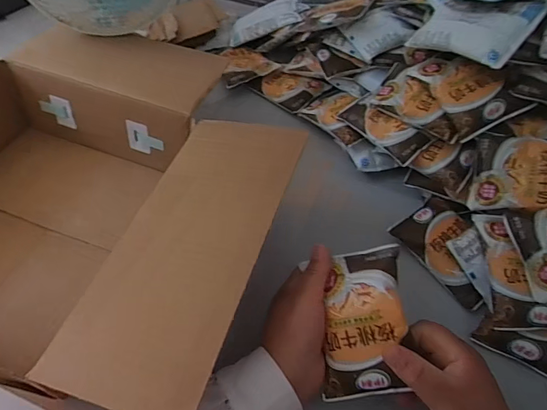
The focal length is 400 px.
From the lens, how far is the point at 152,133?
51.5 cm

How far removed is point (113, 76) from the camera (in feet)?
1.724

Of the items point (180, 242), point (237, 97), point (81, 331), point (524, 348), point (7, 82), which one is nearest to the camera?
point (81, 331)

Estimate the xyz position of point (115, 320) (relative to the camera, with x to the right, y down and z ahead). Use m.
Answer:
(-0.129, 0.095, 0.332)

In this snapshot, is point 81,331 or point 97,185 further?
point 97,185

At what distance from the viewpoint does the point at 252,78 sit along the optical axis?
67.5 centimetres

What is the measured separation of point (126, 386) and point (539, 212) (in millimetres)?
437

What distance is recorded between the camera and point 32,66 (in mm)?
517

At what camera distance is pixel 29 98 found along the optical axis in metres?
0.550

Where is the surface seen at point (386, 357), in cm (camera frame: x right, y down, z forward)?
(9.2, 12.4, 32.8)

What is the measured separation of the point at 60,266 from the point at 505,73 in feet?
1.911

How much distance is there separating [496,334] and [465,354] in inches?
4.66

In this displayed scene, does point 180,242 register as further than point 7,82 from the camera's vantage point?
No

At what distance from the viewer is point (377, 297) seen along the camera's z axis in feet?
1.123

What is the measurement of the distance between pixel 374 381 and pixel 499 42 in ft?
1.302

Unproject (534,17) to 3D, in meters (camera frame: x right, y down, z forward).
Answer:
(0.298, -0.214, 0.460)

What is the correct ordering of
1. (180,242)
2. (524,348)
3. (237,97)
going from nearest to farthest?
(180,242), (524,348), (237,97)

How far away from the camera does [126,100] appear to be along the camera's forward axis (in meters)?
0.503

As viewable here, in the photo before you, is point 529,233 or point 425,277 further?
point 425,277

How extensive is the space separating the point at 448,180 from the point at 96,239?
44.2 cm

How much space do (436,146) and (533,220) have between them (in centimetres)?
14.7

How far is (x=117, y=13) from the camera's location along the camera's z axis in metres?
0.534

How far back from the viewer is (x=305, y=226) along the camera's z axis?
25.04 inches
